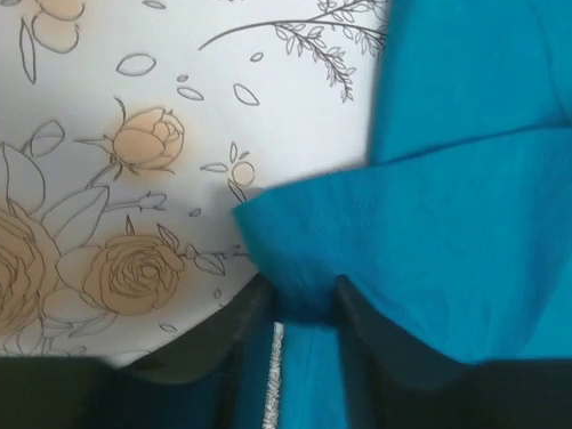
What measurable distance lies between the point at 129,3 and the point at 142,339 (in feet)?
0.313

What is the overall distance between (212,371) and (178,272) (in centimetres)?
7.4

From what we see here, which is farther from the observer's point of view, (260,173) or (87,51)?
(260,173)

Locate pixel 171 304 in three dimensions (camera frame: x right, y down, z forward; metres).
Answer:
(-0.036, 0.028, 0.142)

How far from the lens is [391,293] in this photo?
0.174 m

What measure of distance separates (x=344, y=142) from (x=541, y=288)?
0.136 meters

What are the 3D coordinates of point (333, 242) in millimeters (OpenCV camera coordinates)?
(17, 10, 156)

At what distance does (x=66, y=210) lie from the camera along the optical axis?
120mm

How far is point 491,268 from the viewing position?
0.642ft

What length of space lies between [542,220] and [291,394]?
0.138 m

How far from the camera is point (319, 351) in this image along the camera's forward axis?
0.540 ft

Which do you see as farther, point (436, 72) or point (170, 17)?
point (436, 72)

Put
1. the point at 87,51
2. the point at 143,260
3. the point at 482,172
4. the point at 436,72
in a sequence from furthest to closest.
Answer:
1. the point at 482,172
2. the point at 436,72
3. the point at 143,260
4. the point at 87,51

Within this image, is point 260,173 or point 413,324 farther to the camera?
point 413,324

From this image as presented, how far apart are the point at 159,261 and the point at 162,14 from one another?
6.8cm

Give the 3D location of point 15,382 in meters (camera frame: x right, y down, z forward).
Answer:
(-0.020, 0.012, 0.032)

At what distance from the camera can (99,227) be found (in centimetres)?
12.5

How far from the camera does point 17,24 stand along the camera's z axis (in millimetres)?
104

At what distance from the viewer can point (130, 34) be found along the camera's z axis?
114mm

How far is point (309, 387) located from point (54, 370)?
0.148 metres

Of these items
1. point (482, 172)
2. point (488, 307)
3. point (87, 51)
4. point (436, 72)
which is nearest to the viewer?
point (87, 51)

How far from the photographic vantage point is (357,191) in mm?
153

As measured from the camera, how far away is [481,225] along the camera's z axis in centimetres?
18.5
